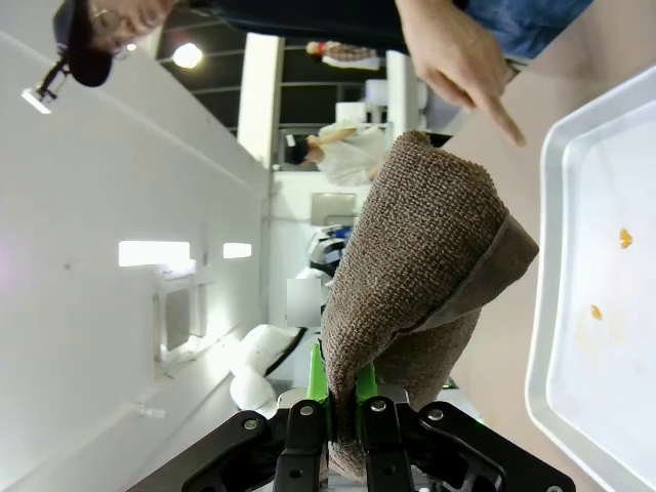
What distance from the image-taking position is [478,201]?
0.10 metres

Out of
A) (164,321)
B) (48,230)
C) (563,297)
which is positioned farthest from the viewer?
(164,321)

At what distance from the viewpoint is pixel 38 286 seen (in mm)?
1483

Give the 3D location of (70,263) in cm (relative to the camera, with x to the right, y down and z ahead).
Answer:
(-142.8, 5.6, 174.3)

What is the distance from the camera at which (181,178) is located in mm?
3161

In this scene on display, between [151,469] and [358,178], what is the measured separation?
270.2 centimetres

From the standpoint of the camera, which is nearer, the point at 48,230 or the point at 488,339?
the point at 488,339

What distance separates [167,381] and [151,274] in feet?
3.10

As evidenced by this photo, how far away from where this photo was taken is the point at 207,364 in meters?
3.77

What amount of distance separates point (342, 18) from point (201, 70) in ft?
20.59

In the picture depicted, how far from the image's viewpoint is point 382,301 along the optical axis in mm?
108

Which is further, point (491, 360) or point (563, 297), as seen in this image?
point (491, 360)

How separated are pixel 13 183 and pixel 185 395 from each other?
2.52m

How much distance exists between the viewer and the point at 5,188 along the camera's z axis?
123.0 cm

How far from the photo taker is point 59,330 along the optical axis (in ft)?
5.36

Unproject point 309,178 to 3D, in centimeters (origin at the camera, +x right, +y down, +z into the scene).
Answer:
(-29.0, -115.4, 570.4)

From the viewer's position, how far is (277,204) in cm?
573.0

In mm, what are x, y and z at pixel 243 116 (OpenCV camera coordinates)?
(-1364, -2222, 5701)

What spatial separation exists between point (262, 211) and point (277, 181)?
0.52 metres

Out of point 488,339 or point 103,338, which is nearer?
point 488,339

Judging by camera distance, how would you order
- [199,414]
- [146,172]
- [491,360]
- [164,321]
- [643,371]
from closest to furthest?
[643,371] < [491,360] < [146,172] < [164,321] < [199,414]

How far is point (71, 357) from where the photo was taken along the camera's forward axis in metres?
1.70

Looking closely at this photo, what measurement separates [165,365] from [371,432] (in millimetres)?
3222
